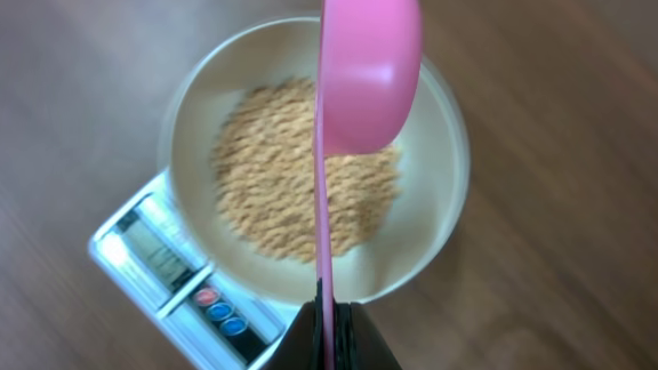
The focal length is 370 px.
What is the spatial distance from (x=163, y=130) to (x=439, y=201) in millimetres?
220

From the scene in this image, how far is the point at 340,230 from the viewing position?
253 millimetres

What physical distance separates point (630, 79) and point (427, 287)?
0.297 metres

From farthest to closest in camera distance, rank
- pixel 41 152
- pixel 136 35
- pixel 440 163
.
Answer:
pixel 136 35 → pixel 41 152 → pixel 440 163

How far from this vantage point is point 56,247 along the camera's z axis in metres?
0.275

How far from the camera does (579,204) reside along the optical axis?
0.331m

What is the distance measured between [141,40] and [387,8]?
283mm

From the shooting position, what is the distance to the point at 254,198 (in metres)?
0.244

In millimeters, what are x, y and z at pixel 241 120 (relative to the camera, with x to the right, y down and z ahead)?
(-58, -43, 249)

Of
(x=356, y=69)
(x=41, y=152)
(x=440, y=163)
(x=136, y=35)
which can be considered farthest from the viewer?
(x=136, y=35)

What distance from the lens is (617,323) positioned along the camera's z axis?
0.316m

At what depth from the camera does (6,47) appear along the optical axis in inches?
11.66

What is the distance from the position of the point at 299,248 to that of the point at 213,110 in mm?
106

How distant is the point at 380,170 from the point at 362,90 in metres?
0.166

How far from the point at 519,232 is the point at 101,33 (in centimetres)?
39.3

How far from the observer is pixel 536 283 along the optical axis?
31.3 cm

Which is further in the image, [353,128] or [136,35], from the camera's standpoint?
[136,35]

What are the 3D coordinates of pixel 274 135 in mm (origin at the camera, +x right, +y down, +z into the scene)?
(-36, -33, 245)

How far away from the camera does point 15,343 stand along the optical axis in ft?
0.858

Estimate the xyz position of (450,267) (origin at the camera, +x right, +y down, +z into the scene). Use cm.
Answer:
(10.1, 6.9, 30.7)

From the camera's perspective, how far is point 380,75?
10.2 cm
